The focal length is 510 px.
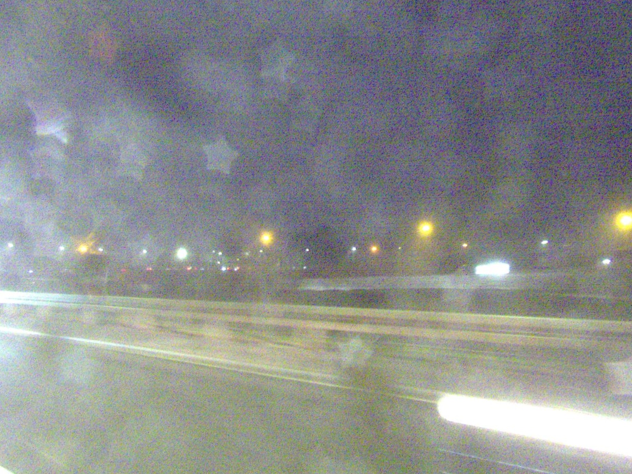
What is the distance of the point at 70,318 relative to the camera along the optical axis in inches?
514

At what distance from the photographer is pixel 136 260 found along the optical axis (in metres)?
17.3

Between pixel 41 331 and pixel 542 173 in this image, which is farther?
pixel 542 173

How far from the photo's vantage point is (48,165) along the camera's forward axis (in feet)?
9.91

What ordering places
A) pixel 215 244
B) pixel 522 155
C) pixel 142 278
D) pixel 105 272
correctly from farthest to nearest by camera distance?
1. pixel 215 244
2. pixel 105 272
3. pixel 142 278
4. pixel 522 155

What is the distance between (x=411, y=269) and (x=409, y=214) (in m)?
1.61

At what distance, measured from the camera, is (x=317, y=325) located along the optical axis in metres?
7.03

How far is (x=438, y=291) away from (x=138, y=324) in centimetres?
678

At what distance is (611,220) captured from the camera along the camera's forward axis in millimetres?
12015

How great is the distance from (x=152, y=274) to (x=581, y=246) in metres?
12.2

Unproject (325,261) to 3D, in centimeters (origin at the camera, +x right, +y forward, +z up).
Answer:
(23, 1376, -64)

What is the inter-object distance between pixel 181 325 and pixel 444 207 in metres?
6.97

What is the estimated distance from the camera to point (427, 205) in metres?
13.0

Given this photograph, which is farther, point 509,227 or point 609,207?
point 509,227

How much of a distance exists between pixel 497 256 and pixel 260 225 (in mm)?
11701

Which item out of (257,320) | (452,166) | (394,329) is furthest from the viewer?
(452,166)

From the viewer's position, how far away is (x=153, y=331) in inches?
389

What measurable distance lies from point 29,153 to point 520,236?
12.1 metres

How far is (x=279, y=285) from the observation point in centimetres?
1533

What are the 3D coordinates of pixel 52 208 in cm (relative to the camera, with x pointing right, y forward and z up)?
(-1386, 2633, 145)

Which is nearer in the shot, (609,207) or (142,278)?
(609,207)

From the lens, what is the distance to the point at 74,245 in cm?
2673

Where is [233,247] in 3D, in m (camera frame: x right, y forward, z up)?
(-3.60, 22.20, -0.45)
